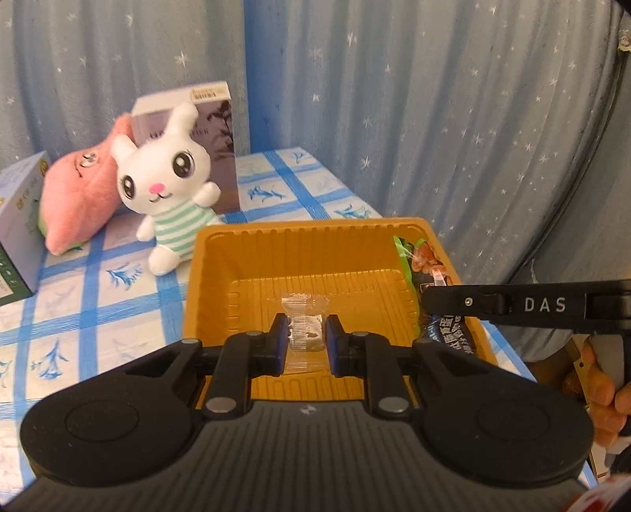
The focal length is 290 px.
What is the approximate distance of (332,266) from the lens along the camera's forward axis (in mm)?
357

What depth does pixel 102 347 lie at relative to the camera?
26.3cm

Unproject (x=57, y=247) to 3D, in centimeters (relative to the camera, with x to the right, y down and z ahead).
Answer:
(-33.7, -0.2, 28.9)

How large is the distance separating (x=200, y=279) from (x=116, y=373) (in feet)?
0.680

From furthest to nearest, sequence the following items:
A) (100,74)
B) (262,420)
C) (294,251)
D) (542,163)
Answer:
(542,163), (100,74), (294,251), (262,420)

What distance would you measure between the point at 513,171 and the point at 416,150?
1.621 feet

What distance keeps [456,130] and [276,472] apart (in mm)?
846

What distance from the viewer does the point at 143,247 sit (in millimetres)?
380

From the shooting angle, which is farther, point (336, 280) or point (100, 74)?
point (100, 74)

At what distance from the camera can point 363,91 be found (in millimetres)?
560

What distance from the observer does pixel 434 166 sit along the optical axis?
75.6cm

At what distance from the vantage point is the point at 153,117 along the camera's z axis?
1.005 ft

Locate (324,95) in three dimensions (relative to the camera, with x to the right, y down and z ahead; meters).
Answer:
(0.035, -0.329, 0.570)

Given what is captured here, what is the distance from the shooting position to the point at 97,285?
32.3 centimetres

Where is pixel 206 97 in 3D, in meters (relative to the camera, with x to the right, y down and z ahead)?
(-0.132, -0.198, 0.329)

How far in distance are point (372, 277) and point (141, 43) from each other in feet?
1.879

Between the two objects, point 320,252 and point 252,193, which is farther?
point 252,193

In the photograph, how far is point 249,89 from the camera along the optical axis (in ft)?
1.763

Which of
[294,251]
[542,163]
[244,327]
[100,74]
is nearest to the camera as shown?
[244,327]

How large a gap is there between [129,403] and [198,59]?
21.37 inches

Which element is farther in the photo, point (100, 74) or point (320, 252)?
point (100, 74)

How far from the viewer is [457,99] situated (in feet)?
2.027

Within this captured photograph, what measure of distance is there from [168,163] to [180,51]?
280 mm
